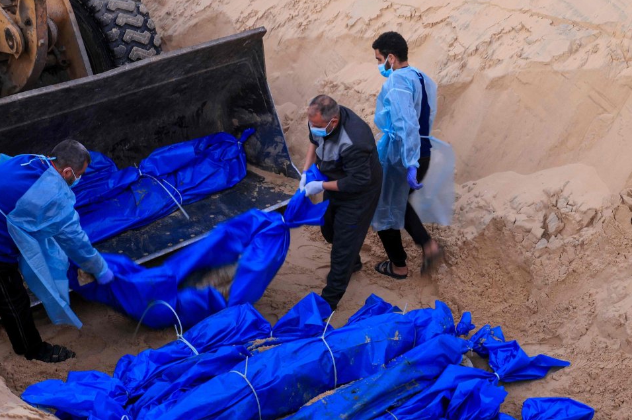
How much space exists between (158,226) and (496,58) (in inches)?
108

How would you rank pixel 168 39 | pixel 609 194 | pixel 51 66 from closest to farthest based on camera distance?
pixel 609 194
pixel 51 66
pixel 168 39

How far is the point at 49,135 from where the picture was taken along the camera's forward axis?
18.6 ft

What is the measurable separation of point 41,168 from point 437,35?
3.45 m

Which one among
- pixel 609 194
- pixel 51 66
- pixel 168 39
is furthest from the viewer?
pixel 168 39

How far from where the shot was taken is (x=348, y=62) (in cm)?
724

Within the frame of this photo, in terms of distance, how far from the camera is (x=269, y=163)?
6.44 m

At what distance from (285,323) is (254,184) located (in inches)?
65.4

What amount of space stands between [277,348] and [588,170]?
8.20ft

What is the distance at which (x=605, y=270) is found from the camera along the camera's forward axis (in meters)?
5.15

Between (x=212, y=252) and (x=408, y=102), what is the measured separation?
1586 mm

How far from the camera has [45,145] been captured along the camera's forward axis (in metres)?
5.68

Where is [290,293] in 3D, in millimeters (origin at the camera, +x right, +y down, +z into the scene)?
(-177, 577, 5802)

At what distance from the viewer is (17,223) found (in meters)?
4.53

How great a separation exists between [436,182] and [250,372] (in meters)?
2.25

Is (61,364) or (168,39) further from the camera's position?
(168,39)

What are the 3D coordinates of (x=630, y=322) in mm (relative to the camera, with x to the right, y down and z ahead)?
(1780, 638, 4775)

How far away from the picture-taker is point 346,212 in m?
5.39

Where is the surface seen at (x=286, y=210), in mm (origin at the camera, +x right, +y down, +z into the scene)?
(-194, 6, 5531)

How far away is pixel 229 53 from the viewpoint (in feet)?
20.3

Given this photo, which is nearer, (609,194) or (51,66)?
(609,194)

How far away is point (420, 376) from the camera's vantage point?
14.6 feet

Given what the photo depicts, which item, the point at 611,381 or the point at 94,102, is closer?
the point at 611,381
